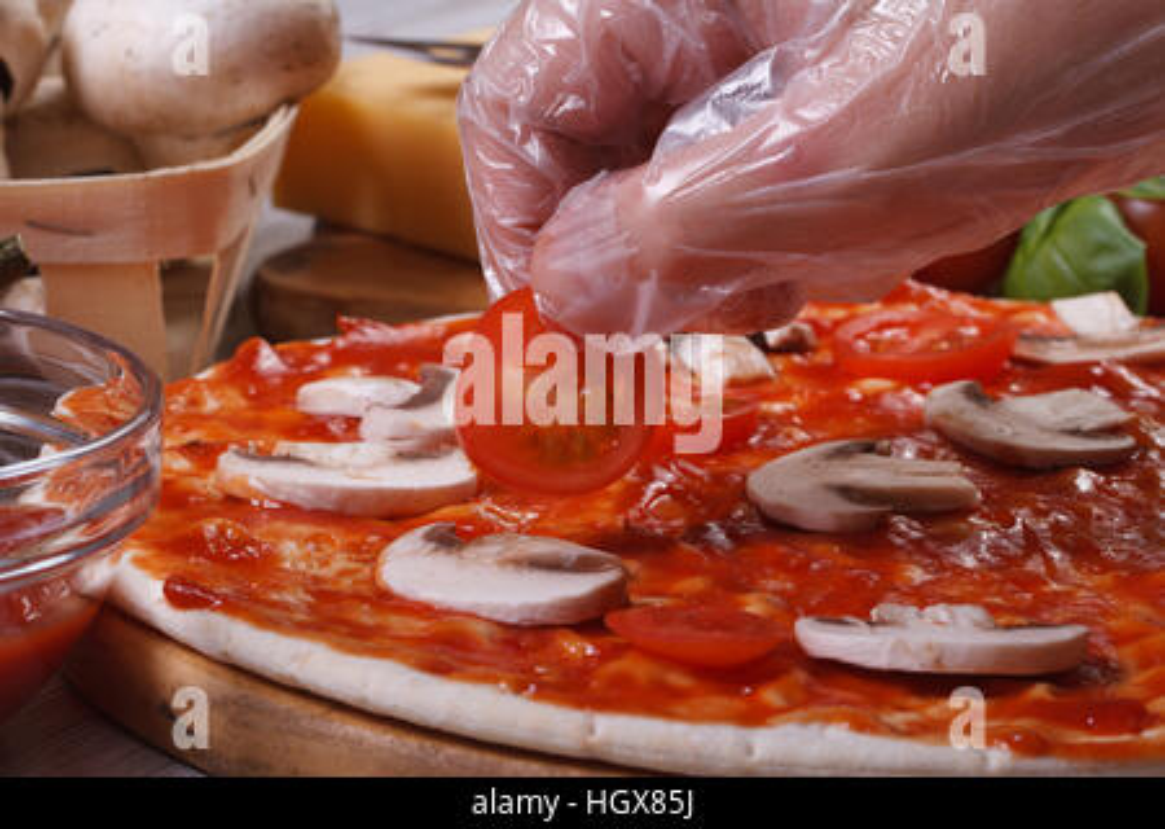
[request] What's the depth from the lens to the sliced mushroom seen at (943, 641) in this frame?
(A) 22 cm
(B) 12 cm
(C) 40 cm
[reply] C
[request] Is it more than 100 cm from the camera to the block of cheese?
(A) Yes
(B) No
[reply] B
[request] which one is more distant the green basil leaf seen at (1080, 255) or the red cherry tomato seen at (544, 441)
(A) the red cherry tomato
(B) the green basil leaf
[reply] B
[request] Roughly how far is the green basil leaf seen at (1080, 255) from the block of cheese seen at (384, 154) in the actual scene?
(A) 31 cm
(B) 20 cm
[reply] B
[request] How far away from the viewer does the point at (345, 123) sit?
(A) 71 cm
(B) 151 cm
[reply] A
